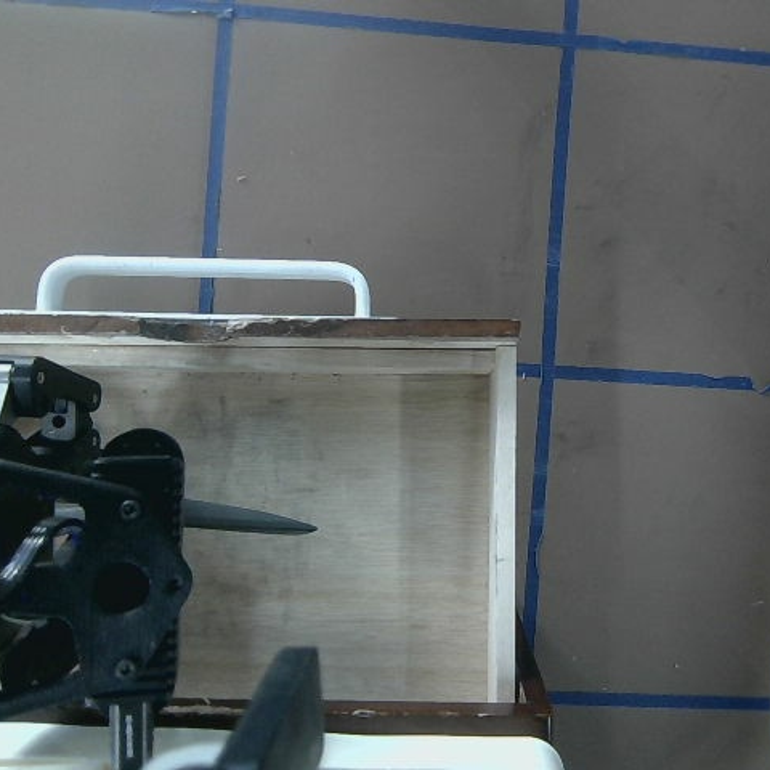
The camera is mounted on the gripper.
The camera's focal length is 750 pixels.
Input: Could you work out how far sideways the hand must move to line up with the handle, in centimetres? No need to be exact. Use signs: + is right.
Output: -22
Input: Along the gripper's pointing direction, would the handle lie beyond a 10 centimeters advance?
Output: Yep
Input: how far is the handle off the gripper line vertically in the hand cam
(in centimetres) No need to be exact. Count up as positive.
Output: 9
